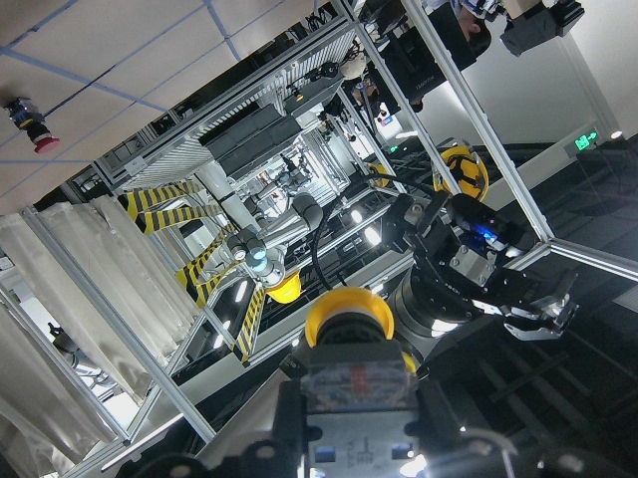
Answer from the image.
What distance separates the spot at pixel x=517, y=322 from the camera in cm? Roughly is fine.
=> 37 centimetres
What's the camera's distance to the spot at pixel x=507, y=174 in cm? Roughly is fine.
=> 131 centimetres
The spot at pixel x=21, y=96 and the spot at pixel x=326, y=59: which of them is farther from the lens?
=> the spot at pixel x=326, y=59
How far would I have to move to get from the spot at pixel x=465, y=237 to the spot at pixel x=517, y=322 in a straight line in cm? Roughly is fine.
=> 8 centimetres
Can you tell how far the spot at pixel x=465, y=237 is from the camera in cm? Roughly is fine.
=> 40 centimetres
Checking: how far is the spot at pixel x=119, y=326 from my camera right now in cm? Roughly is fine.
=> 140 centimetres
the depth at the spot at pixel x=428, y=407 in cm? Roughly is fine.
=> 13 centimetres
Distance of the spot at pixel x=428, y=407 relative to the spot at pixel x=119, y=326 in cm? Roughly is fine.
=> 144 centimetres
